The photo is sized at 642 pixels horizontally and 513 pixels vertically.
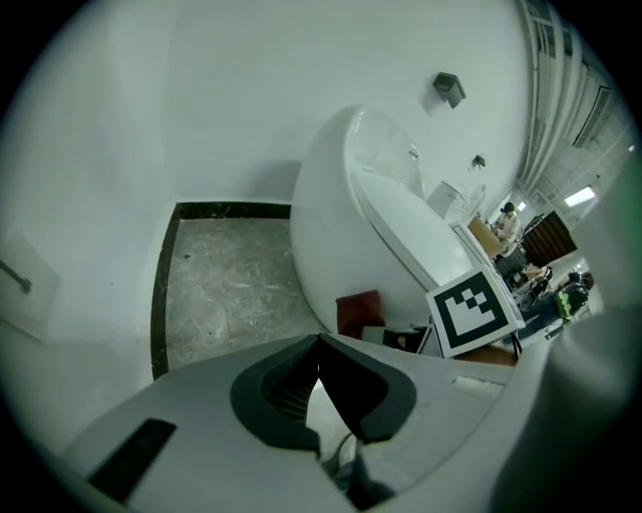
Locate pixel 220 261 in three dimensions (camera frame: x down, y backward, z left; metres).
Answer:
(0.015, -0.517, 0.382)

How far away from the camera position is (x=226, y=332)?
38.2 centimetres

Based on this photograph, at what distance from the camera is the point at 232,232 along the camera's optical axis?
620 millimetres

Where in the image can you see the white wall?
(150, 120)

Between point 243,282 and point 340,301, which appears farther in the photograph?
point 243,282

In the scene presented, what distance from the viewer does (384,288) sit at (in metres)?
0.24

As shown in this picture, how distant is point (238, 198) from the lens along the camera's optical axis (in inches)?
24.13

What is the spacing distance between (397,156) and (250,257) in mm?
646

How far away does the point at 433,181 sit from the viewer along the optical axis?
100.4 cm

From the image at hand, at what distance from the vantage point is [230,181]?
54.0 cm

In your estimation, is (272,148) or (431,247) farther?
(272,148)

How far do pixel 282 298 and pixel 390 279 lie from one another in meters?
0.41

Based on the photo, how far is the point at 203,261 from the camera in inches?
19.10

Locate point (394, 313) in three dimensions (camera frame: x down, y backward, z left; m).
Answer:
(0.095, -0.232, -0.126)

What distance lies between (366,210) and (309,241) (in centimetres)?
19.5

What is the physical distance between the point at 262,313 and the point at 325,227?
0.35 metres

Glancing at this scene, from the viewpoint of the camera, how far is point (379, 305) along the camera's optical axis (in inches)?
8.97

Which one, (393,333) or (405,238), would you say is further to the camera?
(405,238)
